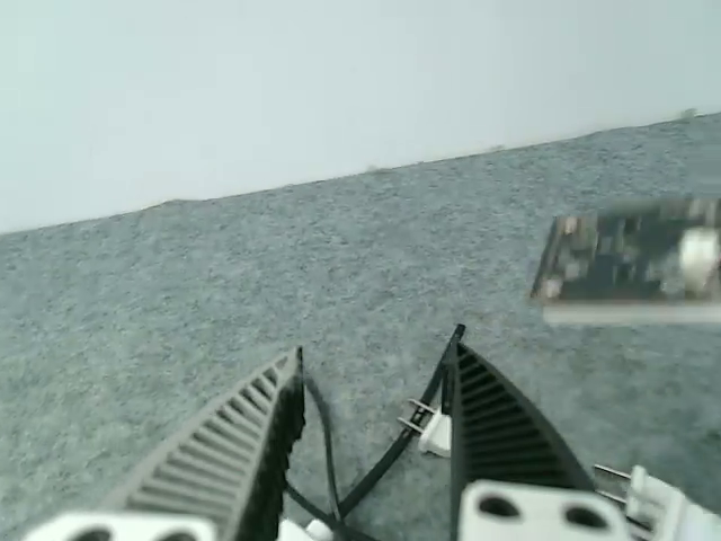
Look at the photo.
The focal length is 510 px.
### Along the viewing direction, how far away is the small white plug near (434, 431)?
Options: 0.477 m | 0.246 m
0.246 m

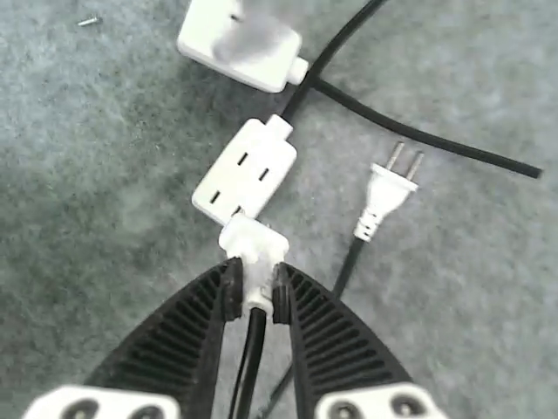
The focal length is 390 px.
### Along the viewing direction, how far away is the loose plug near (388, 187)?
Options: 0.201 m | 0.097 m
0.201 m

